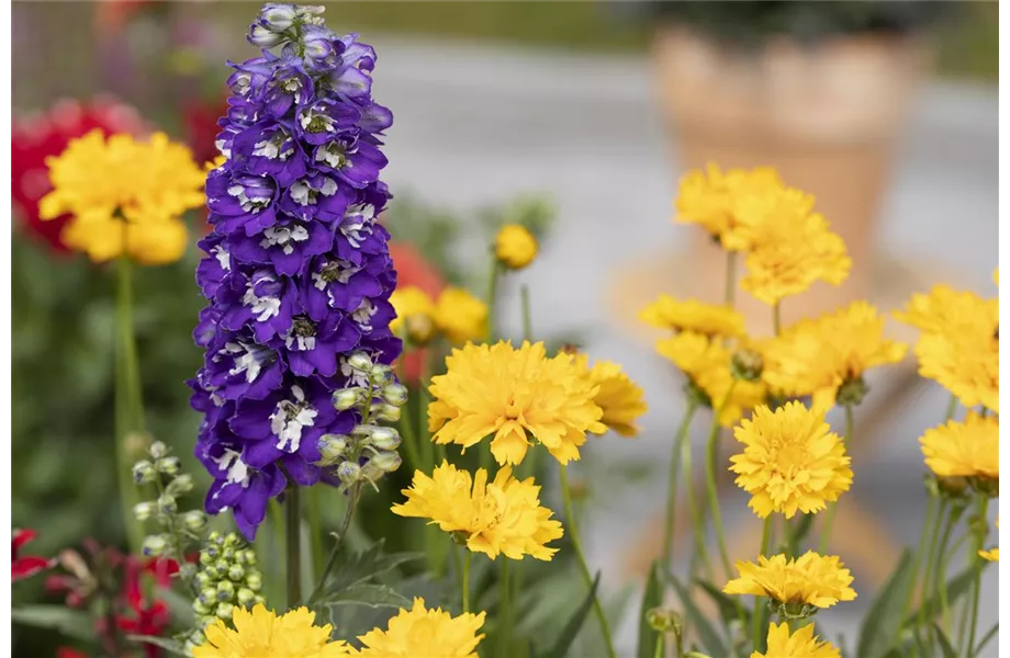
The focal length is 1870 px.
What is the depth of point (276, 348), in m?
0.571
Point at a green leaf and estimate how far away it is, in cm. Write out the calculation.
Pixel: (367, 597)
Endpoints: (320, 599), (405, 597)
Size in pixels = √((405 − 320)² + (599 − 597)²) = 85 px
True size ≈ 2.7 cm
Distance from the camera = focal length × true size ÷ size in pixels = 1870 × 2.7 ÷ 85 = 59.4 cm
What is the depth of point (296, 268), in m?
0.561
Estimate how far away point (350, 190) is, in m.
0.568
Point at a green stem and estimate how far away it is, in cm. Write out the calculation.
Pixel: (674, 484)
Endpoints: (663, 565), (687, 403)
Size in pixels = √((687 − 663)² + (565 − 403)²) = 164 px
True size ≈ 6.1 cm
Distance from the camera = focal length × true size ÷ size in pixels = 1870 × 6.1 ÷ 164 = 69.6 cm
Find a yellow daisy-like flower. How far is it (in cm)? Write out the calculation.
Pixel: (514, 400)
Endpoints: (428, 389), (602, 411)
Size in pixels = √((602 − 428)² + (411 − 389)²) = 175 px
True size ≈ 5.3 cm
Distance from the camera = focal length × true size ÷ size in pixels = 1870 × 5.3 ÷ 175 = 56.6 cm
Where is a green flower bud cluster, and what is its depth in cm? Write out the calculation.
Pixel: (370, 431)
Endpoints: (356, 484), (376, 363)
Size in pixels = √((376 − 356)² + (484 − 363)²) = 123 px
True size ≈ 3.7 cm
Distance from the camera = focal length × true size ÷ size in pixels = 1870 × 3.7 ÷ 123 = 56.3 cm
